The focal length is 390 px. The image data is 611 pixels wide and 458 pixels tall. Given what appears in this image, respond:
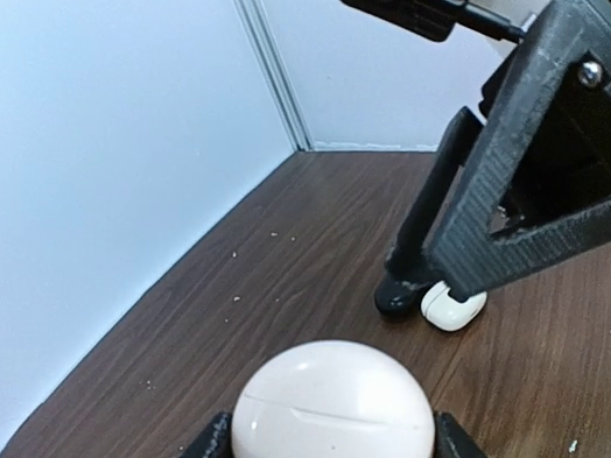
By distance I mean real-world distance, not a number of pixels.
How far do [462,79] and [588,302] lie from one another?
36.6cm

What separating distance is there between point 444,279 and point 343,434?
0.042 m

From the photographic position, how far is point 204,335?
1.328ft

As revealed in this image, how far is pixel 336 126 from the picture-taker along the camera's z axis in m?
0.701

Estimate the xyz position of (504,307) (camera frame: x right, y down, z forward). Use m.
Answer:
(0.166, 0.066, 0.296)

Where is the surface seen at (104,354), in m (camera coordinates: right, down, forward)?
(-0.255, 0.157, 0.435)

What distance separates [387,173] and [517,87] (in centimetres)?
46.4

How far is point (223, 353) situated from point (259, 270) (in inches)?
4.67

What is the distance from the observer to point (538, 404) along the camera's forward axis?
220 millimetres

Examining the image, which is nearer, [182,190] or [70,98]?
[70,98]

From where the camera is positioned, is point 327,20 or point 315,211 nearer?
point 315,211

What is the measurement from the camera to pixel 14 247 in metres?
0.395

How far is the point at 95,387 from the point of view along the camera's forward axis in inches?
15.44

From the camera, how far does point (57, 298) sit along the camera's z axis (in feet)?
1.442

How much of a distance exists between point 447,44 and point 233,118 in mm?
361

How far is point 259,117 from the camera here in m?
0.681

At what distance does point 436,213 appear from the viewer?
141mm

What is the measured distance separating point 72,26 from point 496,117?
543mm

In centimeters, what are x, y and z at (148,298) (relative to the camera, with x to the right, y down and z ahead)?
(-21.3, 9.4, 49.8)

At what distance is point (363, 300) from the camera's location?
14.43 inches

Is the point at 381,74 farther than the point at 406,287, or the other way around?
the point at 381,74

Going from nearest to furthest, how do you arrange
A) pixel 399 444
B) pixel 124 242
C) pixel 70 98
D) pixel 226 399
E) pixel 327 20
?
pixel 399 444 → pixel 226 399 → pixel 70 98 → pixel 124 242 → pixel 327 20

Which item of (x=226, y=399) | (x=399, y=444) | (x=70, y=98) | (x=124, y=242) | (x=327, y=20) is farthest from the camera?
(x=327, y=20)
